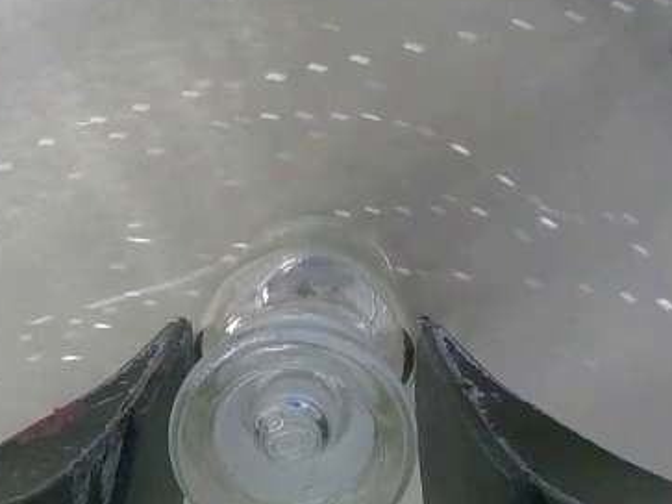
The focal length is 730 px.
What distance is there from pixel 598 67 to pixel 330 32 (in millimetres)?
76

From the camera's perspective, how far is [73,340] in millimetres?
212

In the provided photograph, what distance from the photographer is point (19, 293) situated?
209 millimetres

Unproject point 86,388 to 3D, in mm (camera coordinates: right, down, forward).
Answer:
(-74, 40, 214)

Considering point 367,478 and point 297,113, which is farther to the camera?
point 297,113

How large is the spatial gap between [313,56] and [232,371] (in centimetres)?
11.2

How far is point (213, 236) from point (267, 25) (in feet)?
0.199

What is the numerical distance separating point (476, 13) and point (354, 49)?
1.38 inches

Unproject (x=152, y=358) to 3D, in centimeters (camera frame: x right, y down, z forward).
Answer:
(-3.1, 1.8, 12.1)

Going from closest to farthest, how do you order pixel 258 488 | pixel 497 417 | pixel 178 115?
pixel 497 417, pixel 258 488, pixel 178 115

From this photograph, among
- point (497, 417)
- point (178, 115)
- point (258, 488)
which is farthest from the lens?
point (178, 115)

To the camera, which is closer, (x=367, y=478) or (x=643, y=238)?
(x=367, y=478)

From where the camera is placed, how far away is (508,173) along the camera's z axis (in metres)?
0.207

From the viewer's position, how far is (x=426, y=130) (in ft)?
0.670

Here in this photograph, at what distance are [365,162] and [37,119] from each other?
0.304ft

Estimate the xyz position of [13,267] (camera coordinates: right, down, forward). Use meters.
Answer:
(-0.093, 0.005, 0.208)

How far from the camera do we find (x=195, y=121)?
202 mm

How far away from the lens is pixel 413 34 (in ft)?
0.655

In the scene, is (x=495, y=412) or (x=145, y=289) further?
(x=145, y=289)

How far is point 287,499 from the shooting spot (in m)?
0.117

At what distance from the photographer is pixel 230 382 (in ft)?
0.381

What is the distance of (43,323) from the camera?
211mm

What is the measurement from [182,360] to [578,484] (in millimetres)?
74
